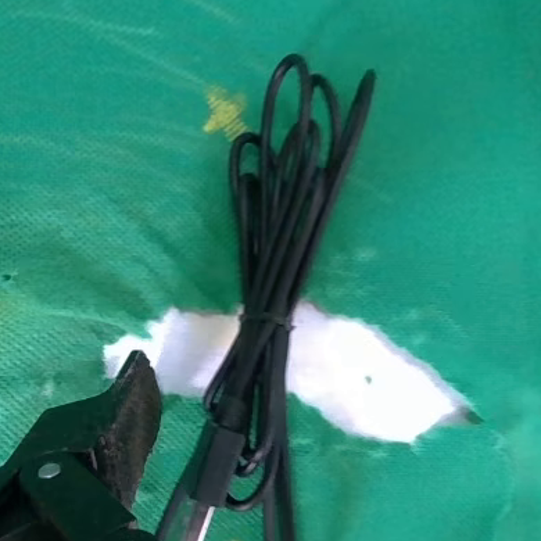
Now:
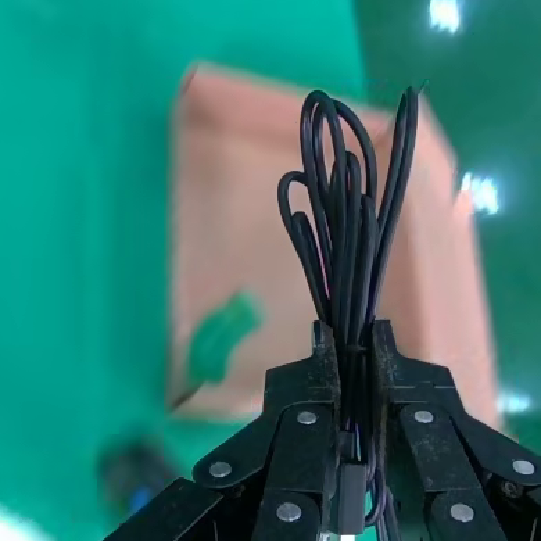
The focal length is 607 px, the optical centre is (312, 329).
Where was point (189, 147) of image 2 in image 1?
out of view
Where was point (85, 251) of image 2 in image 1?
out of view
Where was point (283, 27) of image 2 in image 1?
out of view
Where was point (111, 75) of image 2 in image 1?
out of view
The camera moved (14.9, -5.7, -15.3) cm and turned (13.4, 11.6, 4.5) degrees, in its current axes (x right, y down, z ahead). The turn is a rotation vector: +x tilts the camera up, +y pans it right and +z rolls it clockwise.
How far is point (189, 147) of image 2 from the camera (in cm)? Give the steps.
Same point in image 1: out of view, so can't triangulate
Depth by eye ≈ 47.9 cm
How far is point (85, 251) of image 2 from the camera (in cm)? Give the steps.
Same point in image 1: out of view, so can't triangulate
Depth by eye ≈ 41.5 cm
